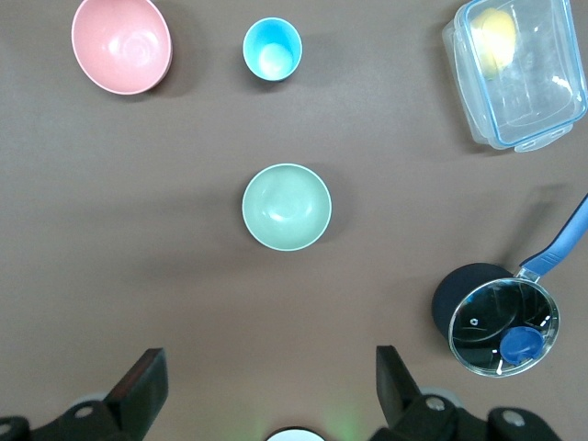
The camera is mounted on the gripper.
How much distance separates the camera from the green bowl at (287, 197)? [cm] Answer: 57.6 cm
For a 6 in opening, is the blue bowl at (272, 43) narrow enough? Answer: yes
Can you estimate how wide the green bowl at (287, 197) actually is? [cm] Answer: 13.8 cm
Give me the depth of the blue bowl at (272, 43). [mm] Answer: 526 mm
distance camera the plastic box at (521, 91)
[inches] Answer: 21.2 in
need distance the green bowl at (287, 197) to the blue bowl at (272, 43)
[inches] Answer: 9.2 in
